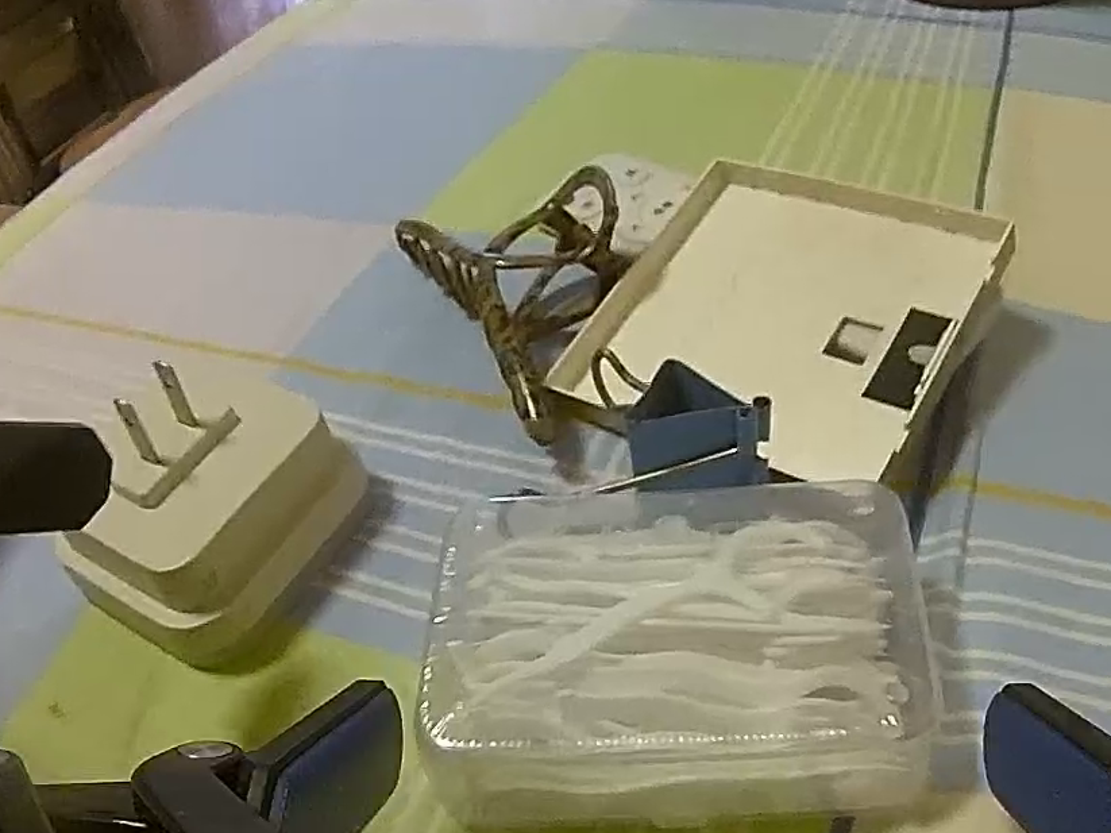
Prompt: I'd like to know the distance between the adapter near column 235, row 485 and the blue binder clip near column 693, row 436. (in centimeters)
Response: 9.5cm.

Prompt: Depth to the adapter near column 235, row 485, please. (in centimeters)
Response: 19.5cm.

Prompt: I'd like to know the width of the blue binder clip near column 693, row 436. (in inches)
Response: 1.0in.

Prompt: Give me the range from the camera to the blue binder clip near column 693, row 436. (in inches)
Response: 7.4in.

